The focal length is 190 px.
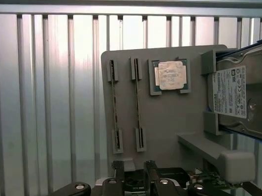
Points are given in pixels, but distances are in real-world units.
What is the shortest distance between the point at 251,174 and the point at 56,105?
27.5 cm

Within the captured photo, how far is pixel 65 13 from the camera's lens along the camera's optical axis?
1.019ft

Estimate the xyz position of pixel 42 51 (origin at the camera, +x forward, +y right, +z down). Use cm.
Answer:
(30.7, -14.2, -7.5)

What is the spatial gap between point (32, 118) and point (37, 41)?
0.407 ft

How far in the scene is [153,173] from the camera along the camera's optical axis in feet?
0.401

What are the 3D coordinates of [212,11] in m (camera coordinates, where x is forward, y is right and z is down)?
(0.332, 0.134, -0.143)

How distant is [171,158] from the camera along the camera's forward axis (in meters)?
0.319

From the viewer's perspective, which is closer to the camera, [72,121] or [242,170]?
[242,170]

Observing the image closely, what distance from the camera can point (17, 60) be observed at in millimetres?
303

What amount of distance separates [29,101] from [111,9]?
20.0 centimetres

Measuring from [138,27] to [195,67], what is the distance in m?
0.112

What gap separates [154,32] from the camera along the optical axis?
1.060ft

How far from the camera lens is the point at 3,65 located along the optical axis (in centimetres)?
30.1

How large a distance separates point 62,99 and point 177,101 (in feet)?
0.609

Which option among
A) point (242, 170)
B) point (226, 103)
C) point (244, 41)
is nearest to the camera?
point (242, 170)

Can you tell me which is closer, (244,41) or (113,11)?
(113,11)

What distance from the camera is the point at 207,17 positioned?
1.087 ft

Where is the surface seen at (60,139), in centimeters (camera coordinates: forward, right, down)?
(31.0, -11.6, 6.9)

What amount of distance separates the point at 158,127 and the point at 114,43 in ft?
0.505

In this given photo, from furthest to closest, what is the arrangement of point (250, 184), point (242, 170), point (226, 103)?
point (226, 103), point (250, 184), point (242, 170)

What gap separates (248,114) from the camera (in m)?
0.225

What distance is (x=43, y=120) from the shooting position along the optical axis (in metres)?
0.308

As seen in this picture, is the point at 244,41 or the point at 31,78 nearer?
the point at 31,78
